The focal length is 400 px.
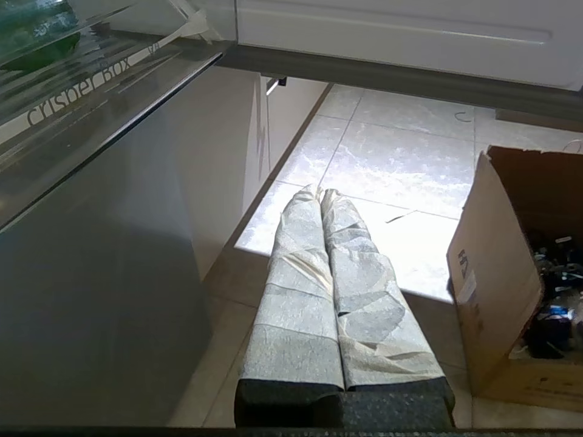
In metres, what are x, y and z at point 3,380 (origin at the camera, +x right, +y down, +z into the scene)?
(-0.326, 0.184, 0.442)

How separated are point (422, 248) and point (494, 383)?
53.1 cm

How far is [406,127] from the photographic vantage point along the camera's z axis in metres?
2.09

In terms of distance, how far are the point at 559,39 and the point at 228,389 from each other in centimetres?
94.8

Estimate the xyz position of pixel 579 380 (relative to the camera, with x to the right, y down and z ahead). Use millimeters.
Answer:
(625, 353, 872)

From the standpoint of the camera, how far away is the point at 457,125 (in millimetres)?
2114

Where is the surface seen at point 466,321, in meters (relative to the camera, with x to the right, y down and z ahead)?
(0.477, 0.284, 1.097)

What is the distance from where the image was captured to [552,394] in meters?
0.93

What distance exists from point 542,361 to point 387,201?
0.85 metres

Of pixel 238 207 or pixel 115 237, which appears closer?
pixel 115 237

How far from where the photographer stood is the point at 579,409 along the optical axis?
3.158ft

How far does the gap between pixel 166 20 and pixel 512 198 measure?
1098 mm

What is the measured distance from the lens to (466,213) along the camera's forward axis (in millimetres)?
1182

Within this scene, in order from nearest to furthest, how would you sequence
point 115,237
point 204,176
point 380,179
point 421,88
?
point 421,88, point 115,237, point 204,176, point 380,179

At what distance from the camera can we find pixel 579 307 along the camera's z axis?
113.2 cm

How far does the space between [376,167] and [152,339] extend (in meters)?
1.30

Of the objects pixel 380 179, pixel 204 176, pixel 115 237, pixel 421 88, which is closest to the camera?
pixel 421 88

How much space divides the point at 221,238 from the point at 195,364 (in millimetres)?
387

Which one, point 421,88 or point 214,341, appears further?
point 214,341

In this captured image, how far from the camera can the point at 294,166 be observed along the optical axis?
70.32 inches

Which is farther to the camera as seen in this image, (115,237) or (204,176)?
(204,176)

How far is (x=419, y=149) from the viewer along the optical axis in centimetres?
192.0

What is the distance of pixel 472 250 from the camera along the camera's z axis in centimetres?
110.6
